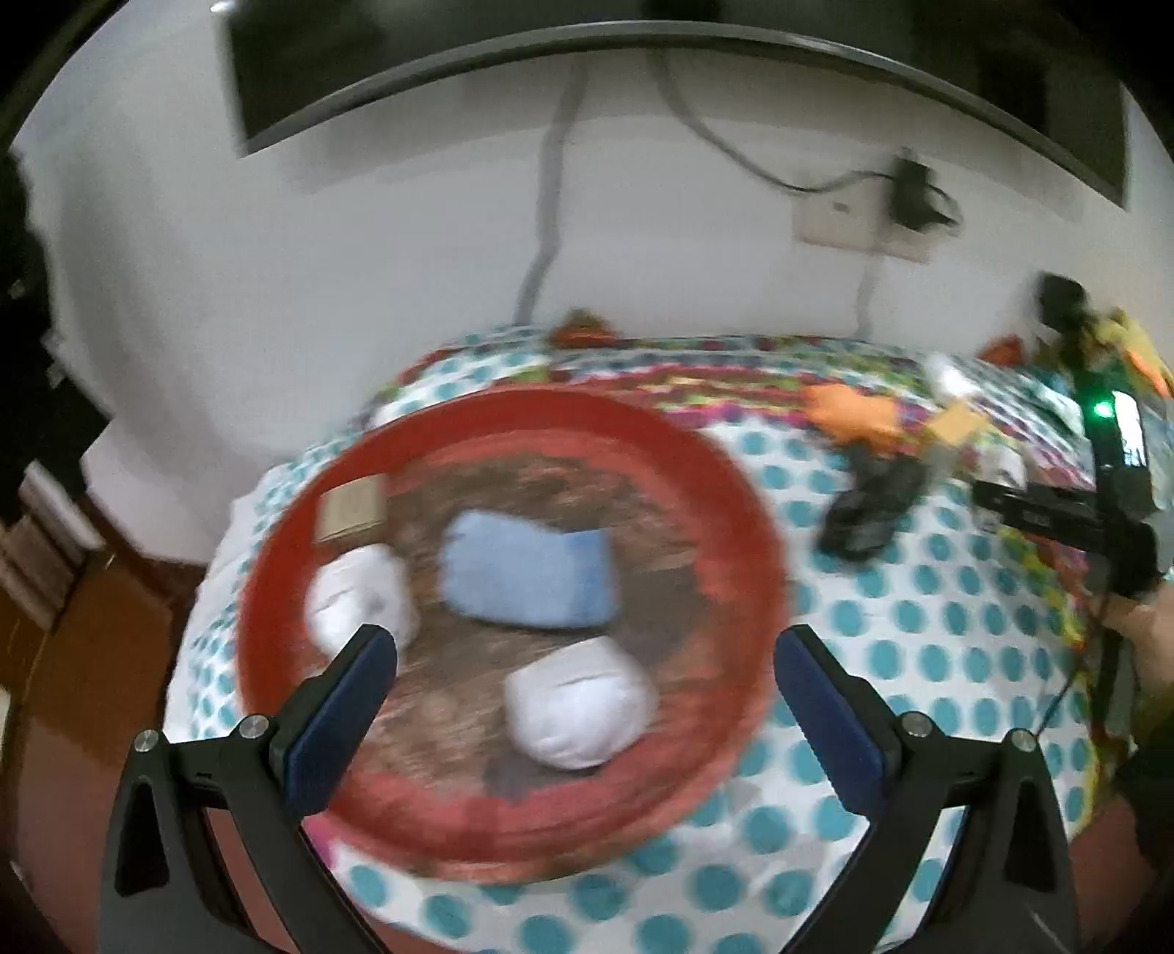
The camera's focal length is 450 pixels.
- where is the red tray located at (580, 823) relative to the blue cloth located at (511, 571) in camera left/right, up/down, forward/back terms? [inches]
- 1.4 inches to the right, 4.2 inches down, 2.6 inches back
- Does the blue cloth located at (511, 571) have a width larger than 1.5 inches?
- yes
